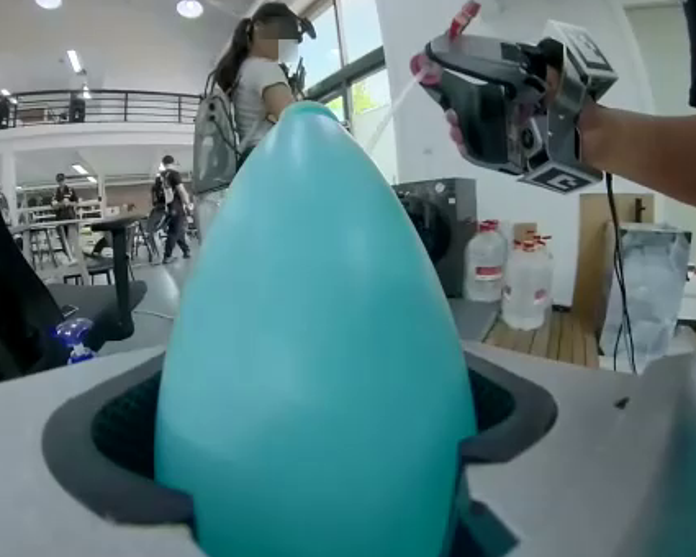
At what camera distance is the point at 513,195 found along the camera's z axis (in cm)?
191.3

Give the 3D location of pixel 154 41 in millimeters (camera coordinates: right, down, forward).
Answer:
(-4038, -4877, 2717)

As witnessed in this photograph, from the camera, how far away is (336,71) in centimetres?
286.7

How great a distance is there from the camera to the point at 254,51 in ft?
2.085

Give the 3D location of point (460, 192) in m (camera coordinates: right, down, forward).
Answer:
(0.791, -0.560, 1.582)

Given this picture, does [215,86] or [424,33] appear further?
[424,33]

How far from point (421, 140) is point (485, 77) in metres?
2.535

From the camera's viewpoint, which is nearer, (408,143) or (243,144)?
(243,144)

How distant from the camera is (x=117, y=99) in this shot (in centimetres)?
289.3

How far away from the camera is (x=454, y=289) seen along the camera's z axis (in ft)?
5.925

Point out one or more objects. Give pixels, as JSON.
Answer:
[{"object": "bottle", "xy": [311, 379]}]

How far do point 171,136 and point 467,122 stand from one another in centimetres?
605.0

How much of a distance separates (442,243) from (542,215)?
98.1 centimetres

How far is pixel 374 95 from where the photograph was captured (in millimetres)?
2781

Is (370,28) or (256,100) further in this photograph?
(370,28)

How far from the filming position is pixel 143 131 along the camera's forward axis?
345.3 centimetres

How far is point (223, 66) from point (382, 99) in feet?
9.147

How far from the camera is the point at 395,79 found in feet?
7.095
